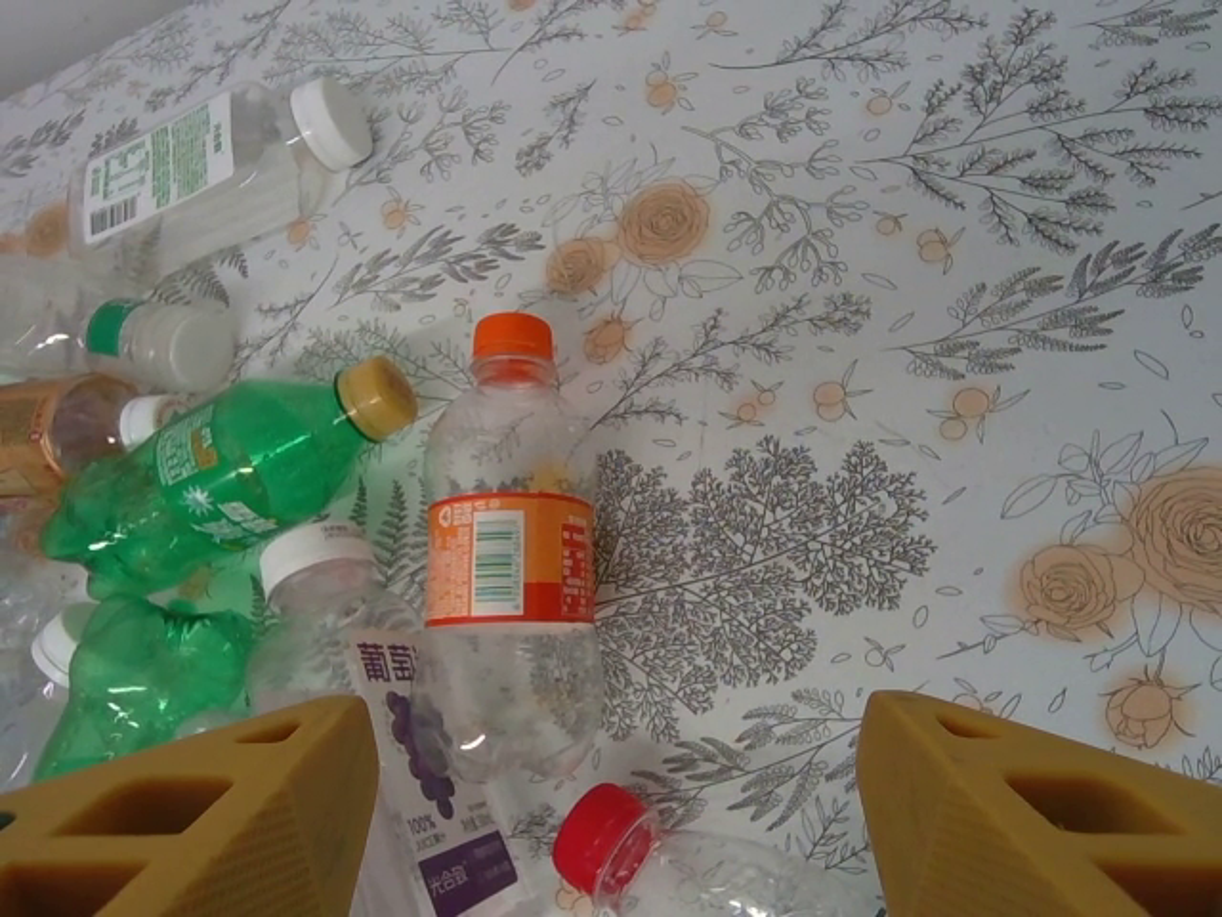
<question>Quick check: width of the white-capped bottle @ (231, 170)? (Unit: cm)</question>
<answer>6.7 centimetres</answer>
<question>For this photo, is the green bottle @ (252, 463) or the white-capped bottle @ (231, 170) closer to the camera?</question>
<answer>the green bottle</answer>
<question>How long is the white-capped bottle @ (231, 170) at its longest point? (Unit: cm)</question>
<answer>16.1 centimetres</answer>
